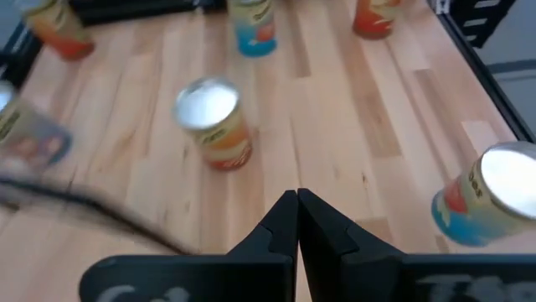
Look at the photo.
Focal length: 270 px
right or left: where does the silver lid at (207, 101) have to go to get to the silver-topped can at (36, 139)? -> left
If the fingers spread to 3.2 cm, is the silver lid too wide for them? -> yes
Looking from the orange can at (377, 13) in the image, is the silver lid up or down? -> down
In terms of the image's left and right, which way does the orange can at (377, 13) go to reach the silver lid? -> left
